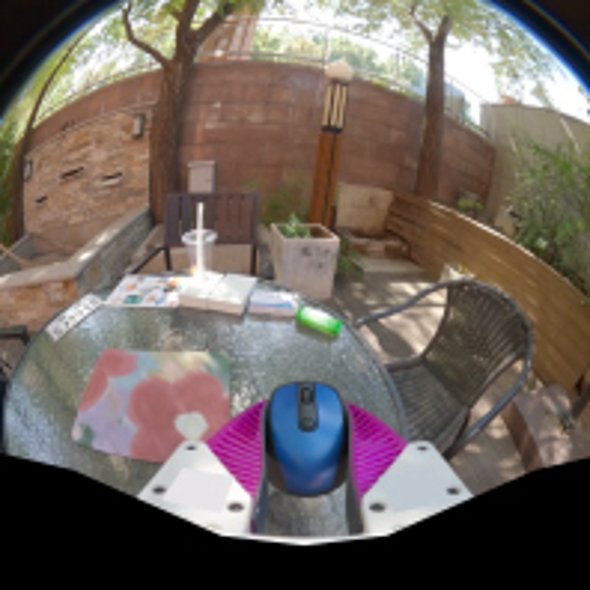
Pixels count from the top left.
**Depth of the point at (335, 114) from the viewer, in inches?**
In camera coordinates, the point at (335, 114) has a depth of 71.0 in.

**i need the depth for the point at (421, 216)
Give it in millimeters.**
The camera sees the point at (421, 216) at a depth of 2913 mm.

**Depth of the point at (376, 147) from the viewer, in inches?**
The depth of the point at (376, 147) is 125.1 in.

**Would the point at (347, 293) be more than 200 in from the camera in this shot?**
No

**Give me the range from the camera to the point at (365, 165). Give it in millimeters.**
Measured from the camera, the point at (365, 165) is 3284 mm away.

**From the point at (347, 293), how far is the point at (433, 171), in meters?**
The straight-line distance between the point at (347, 293) and the point at (433, 171) is 2.143 m.

